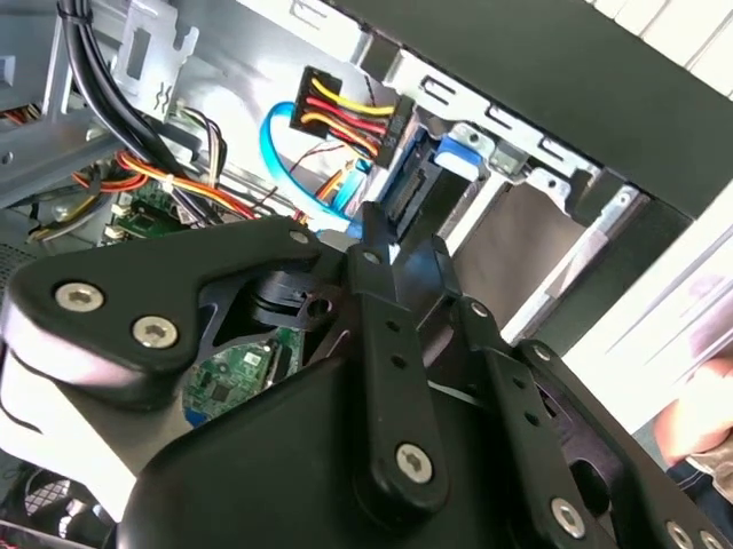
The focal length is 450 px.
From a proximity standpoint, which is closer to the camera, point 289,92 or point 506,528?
point 506,528

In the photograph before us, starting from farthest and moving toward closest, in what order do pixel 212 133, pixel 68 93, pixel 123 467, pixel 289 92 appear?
pixel 289 92, pixel 212 133, pixel 68 93, pixel 123 467

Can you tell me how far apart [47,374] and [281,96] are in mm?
280

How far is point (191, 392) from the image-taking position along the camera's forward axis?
1.398 feet

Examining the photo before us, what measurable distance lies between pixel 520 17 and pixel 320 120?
0.08m

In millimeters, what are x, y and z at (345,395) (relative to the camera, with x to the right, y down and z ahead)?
(-4, 21, 79)

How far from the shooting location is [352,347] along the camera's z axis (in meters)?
0.09

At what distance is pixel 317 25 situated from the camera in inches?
5.48

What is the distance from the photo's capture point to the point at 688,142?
0.15 m

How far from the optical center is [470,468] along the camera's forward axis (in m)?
0.08

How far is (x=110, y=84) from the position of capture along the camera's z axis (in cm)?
19.6

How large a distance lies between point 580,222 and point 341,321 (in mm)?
111

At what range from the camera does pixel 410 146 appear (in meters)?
0.18

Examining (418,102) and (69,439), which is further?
(418,102)

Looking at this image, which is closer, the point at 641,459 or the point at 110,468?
the point at 110,468

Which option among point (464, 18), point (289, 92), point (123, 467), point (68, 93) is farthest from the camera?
point (289, 92)

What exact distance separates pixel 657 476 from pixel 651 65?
119mm

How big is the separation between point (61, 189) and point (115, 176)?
1.84 inches

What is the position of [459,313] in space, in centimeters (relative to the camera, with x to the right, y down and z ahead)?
(2.5, 1.1, 12.0)

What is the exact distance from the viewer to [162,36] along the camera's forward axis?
0.794ft

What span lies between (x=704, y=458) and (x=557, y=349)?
0.41 meters

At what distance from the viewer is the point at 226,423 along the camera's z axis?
0.213 feet

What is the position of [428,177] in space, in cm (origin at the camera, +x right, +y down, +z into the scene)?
(2.5, -3.7, 17.9)
